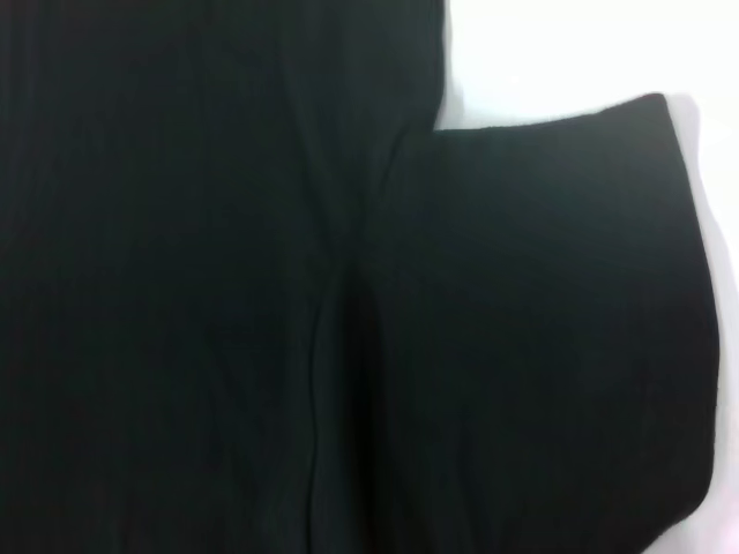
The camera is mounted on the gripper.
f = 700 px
depth diff the spot at <172, 480> - the spot at <510, 276> (inches) = 1.6
depth excess of the spot at <86, 519> over the spot at <504, 195> (inches) = 2.0
the spot at <688, 126> distance to camera (inches) = 8.2
sensor-to-spot at <50, 515> distance (inches) = 11.6
the spot at <280, 491> distance to camera (inches) = 9.8
d(the spot at <688, 126>, the spot at <172, 480>) (inches) = 8.6
est. distance the spot at <504, 195> to the spot at <50, 515> (inches) = 9.0
